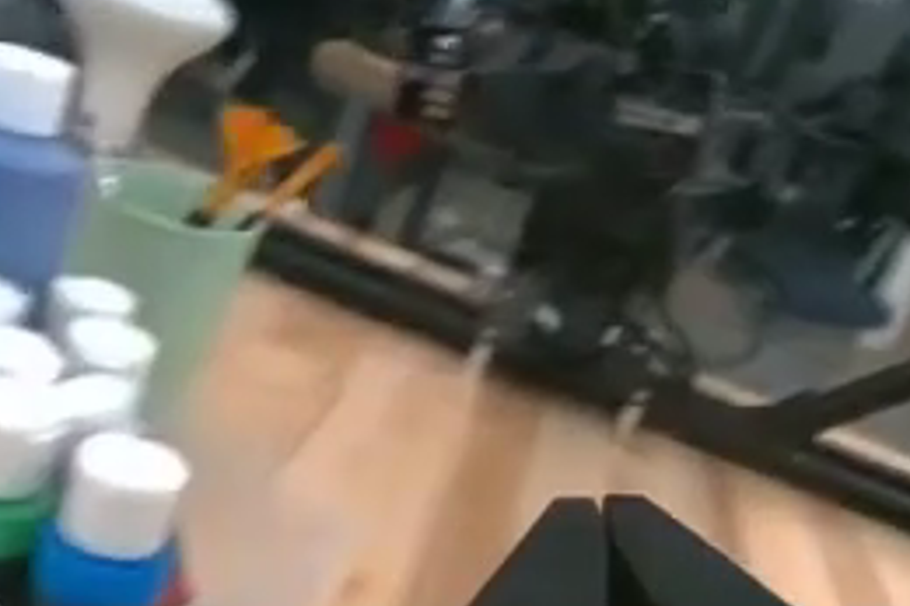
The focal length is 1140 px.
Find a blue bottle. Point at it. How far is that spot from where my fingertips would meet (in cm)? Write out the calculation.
Where the fingertips would meet: pixel (616, 545), depth ~ 11.0 cm
Blue bottle: pixel (19, 166), depth ~ 34.5 cm
Ahead = object depth - fingertip depth = 34.5 - 11.0 = 23.5 cm
Right of the fingertips ~ -16.0 cm
Down from the fingertips ~ -7.4 cm
Distance = sqrt(ahead**2 + right**2 + down**2) = sqrt(23.5**2 + (-16.0)**2 + (-7.4)**2) = 29.4 cm
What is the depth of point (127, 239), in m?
0.451
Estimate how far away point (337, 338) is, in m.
0.712
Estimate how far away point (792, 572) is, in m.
0.636
